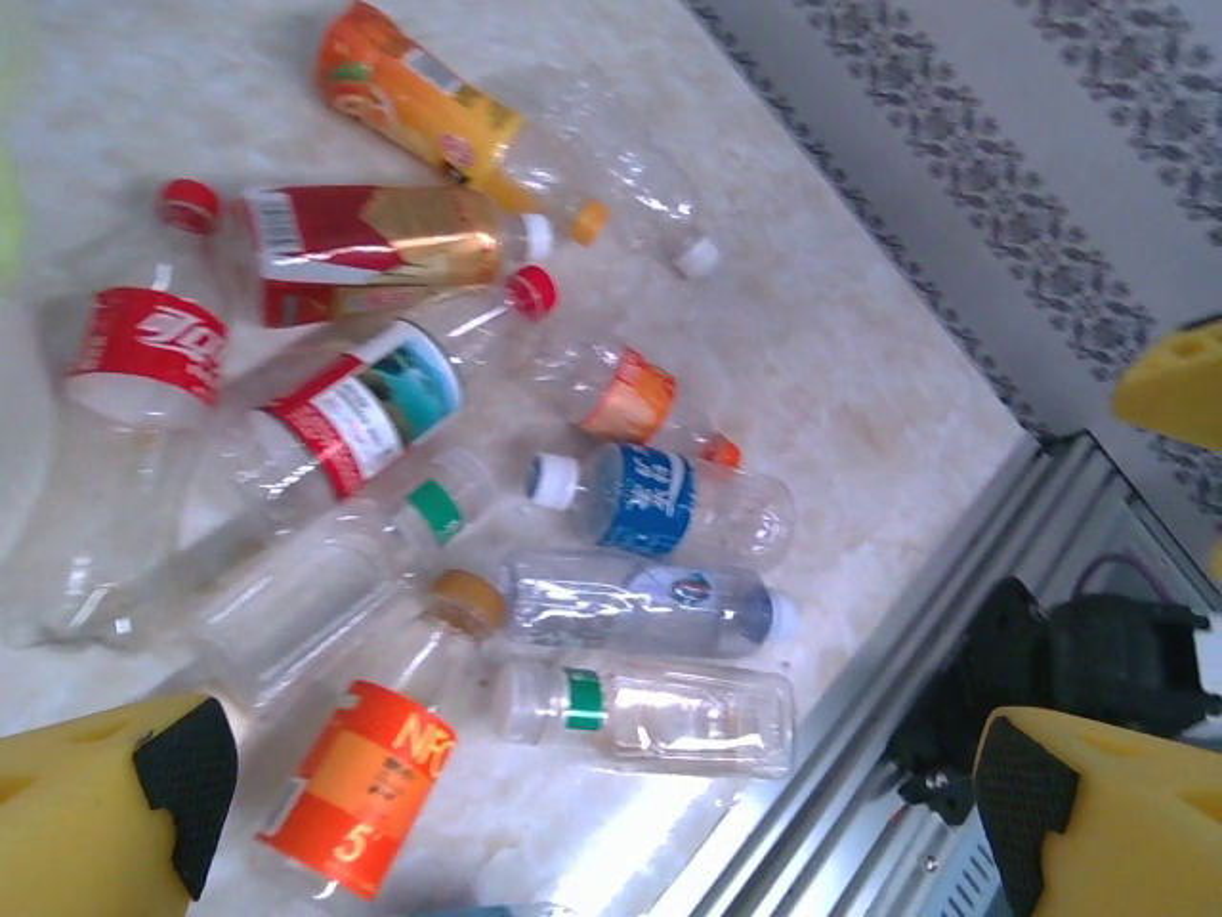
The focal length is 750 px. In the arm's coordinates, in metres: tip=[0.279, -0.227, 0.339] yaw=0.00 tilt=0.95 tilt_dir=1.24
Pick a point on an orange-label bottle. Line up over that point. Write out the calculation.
Orange-label bottle: pixel (346, 816)
Where the gripper would land: (343, 780)
Offset right in the image ≈ 0.003 m
Offset up in the image ≈ -0.014 m
Image right, in the arm's axes = (cos(yaw), sin(yaw)) = (cos(0.00), sin(0.00)) = (1.000, 0.000)
Image up, in the arm's axes = (-sin(yaw), cos(yaw)) = (0.000, 1.000)
Move = offset right × image right + offset up × image up = 0.003 × (1.000, 0.000) + (-0.014) × (0.000, 1.000) = (0.003, -0.014) m
New position = tip + move = (0.279, -0.227) + (0.003, -0.014) = (0.282, -0.241) m
Distance to move = √(0.003² + (-0.014)²) = 0.014 m
Already lined up (within 0.02 m)? 0.014 < 0.02, so yes
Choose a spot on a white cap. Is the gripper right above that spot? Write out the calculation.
White cap: pixel (554, 482)
Where the gripper would land: (343, 780)
Offset right in the image ≈ 0.093 m
Offset up in the image ≈ 0.155 m
Image right, in the arm's axes = (cos(yaw), sin(yaw)) = (cos(0.00), sin(0.00)) = (1.000, 0.000)
Image up, in the arm's axes = (-sin(yaw), cos(yaw)) = (0.000, 1.000)
Move = offset right × image right + offset up × image up = 0.093 × (1.000, 0.000) + 0.155 × (0.000, 1.000) = (0.093, 0.155) m
New position = tip + move = (0.279, -0.227) + (0.093, 0.155) = (0.372, -0.072) m
Distance to move = √(0.093² + 0.155²) = 0.181 m
Lined up (within 0.02 m)? 0.181 ≥ 0.02, so no
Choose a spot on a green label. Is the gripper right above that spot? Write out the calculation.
Green label: pixel (583, 715)
Where the gripper would land: (343, 780)
Offset right in the image ≈ 0.113 m
Offset up in the image ≈ 0.033 m
Image right, in the arm's axes = (cos(yaw), sin(yaw)) = (cos(0.00), sin(0.00)) = (1.000, 0.000)
Image up, in the arm's axes = (-sin(yaw), cos(yaw)) = (0.000, 1.000)
Move = offset right × image right + offset up × image up = 0.113 × (1.000, 0.000) + 0.033 × (0.000, 1.000) = (0.113, 0.033) m
New position = tip + move = (0.279, -0.227) + (0.113, 0.033) = (0.392, -0.194) m
Distance to move = √(0.113² + 0.033²) = 0.118 m
Lined up (within 0.02 m)? 0.118 ≥ 0.02, so no
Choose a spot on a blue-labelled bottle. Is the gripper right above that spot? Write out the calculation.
Blue-labelled bottle: pixel (646, 501)
Where the gripper would land: (343, 780)
Offset right in the image ≈ 0.141 m
Offset up in the image ≈ 0.146 m
Image right, in the arm's axes = (cos(yaw), sin(yaw)) = (cos(0.00), sin(0.00)) = (1.000, 0.000)
Image up, in the arm's axes = (-sin(yaw), cos(yaw)) = (0.000, 1.000)
Move = offset right × image right + offset up × image up = 0.141 × (1.000, 0.000) + 0.146 × (0.000, 1.000) = (0.141, 0.146) m
New position = tip + move = (0.279, -0.227) + (0.141, 0.146) = (0.420, -0.081) m
Distance to move = √(0.141² + 0.146²) = 0.203 m
Lined up (within 0.02 m)? 0.203 ≥ 0.02, so no
